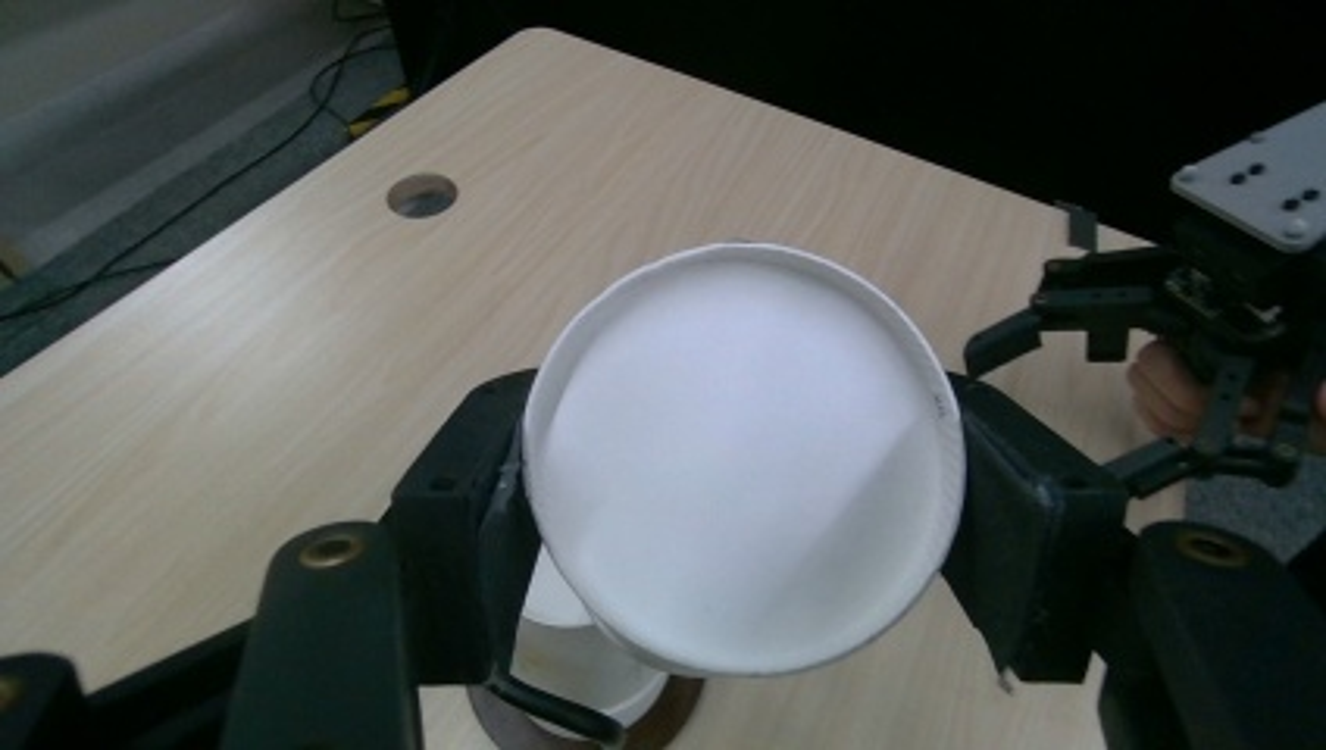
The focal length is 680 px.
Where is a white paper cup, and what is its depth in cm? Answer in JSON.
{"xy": [742, 429], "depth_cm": 8.5}
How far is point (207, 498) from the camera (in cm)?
33.8
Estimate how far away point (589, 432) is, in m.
0.086
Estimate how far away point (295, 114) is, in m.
1.687
